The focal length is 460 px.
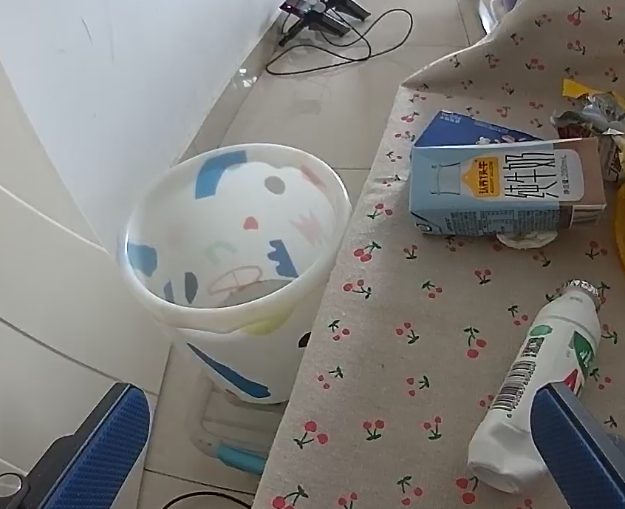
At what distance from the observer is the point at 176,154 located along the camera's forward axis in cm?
87.6

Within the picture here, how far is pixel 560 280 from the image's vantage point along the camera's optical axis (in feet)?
0.88

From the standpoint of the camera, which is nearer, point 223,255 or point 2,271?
point 2,271

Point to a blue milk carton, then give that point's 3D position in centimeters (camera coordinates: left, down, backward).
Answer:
(505, 194), at (-11.8, -3.7, -25.8)

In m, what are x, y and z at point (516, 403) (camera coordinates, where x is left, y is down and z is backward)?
(-0.096, 0.071, -0.192)

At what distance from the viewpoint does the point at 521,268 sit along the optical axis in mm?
278

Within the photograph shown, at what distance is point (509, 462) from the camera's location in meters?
0.18

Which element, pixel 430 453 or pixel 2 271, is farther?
pixel 2 271

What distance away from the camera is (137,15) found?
0.69 metres

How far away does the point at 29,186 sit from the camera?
0.39 metres

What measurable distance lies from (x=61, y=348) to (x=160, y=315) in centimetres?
19.7

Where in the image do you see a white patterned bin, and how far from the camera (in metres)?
[232,239], 0.504 metres

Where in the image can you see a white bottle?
[535,387]

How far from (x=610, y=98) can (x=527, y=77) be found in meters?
0.09

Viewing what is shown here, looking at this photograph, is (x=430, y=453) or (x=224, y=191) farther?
(x=224, y=191)

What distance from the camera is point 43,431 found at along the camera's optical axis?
37.4 cm

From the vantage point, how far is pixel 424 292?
27.8 centimetres

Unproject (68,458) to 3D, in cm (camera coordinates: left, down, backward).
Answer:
(4.9, 4.0, -7.4)

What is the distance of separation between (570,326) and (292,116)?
0.97 meters

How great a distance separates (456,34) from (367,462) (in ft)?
4.76
